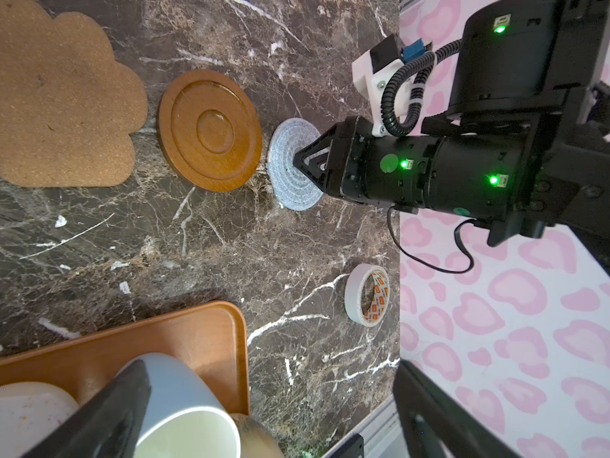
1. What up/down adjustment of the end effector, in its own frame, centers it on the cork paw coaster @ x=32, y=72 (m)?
The gripper's vertical error to the cork paw coaster @ x=32, y=72, expressed in its own frame, is 0.099 m up.
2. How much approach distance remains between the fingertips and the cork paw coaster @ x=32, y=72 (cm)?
14.6 cm along the approach axis.
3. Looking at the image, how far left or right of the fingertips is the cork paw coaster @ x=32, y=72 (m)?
Roughly 0.162 m left for the cork paw coaster @ x=32, y=72.
